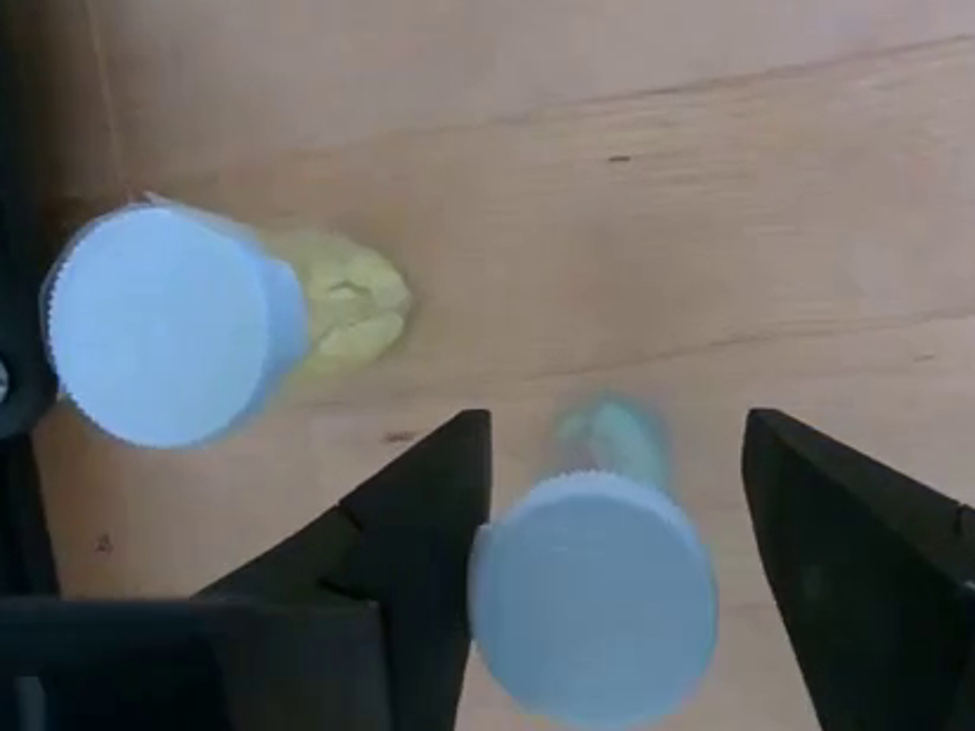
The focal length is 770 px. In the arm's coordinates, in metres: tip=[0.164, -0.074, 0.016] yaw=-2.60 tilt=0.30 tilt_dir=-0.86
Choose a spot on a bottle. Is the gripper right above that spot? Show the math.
Bottle: at (597, 590)
Spot straight below the gripper: (607, 447)
Error right in the picture ≈ -0.002 m
Error up in the picture ≈ -0.007 m
Picture right, in the arm's axes = (cos(yaw), sin(yaw)) = (cos(-2.60), sin(-2.60)) = (-0.857, -0.516)
Picture up, in the arm's axes = (-sin(yaw), cos(yaw)) = (0.516, -0.857)
Move = error right * picture right + error up * picture up = -0.002 * (-0.857, -0.516) + (-0.007) * (0.516, -0.857) = (-0.002, 0.007) m
Target = tip + move = (0.164, -0.074) + (-0.002, 0.007) = (0.162, -0.067) m
Distance to move = sqrt((-0.002)^2 + 0.007^2) = 0.007 m
Lined up (within 0.02 m)? 0.007 < 0.02, so yes
